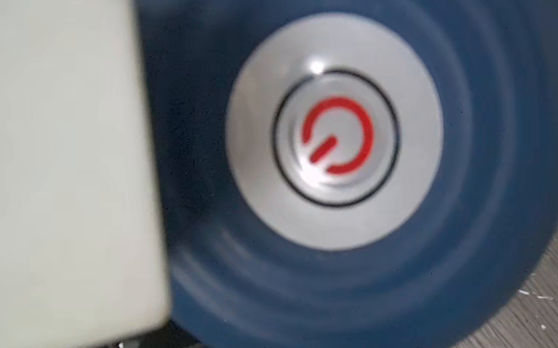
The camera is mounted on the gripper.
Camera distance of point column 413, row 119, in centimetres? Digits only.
6.7
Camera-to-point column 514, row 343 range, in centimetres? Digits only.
22.6
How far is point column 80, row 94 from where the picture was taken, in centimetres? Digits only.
4.9
